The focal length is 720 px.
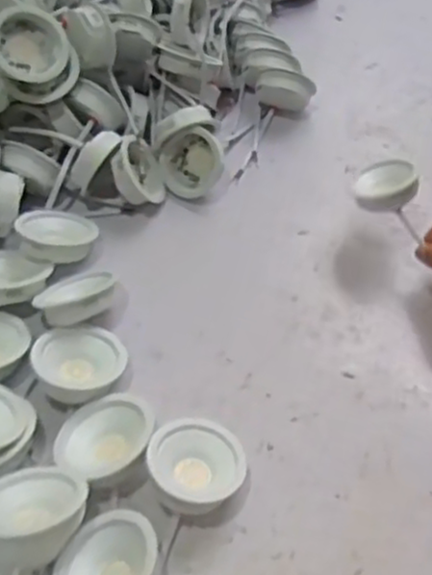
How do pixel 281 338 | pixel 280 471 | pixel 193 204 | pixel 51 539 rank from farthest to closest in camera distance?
1. pixel 193 204
2. pixel 281 338
3. pixel 280 471
4. pixel 51 539

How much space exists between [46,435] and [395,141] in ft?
1.473

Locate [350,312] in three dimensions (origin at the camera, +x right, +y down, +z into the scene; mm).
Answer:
(122, 22, 658)

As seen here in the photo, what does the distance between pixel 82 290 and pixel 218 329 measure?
0.397 ft

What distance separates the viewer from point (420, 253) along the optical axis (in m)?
0.628

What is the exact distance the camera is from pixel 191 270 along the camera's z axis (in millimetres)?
693

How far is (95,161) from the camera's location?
2.366 feet

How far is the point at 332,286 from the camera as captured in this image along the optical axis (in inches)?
26.46

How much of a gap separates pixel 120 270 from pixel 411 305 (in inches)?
10.54

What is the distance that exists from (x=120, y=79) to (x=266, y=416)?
388 millimetres

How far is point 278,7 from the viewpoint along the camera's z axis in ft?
3.002

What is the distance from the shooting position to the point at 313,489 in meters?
0.578

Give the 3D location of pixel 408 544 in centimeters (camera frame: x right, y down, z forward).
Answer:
(14.2, 18.4, 55.5)

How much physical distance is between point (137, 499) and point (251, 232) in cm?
25.9

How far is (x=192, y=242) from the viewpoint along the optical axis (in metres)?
0.712

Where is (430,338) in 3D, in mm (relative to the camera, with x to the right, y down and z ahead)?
(190, 46, 639)

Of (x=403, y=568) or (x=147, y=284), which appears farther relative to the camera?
(x=147, y=284)

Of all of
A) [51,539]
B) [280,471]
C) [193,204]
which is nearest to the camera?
[51,539]

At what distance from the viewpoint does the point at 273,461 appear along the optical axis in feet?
1.942

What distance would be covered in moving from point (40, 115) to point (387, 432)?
1.459 ft

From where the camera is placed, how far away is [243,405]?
0.620 meters

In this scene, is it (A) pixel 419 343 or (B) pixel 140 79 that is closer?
(A) pixel 419 343

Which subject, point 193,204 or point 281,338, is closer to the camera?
point 281,338
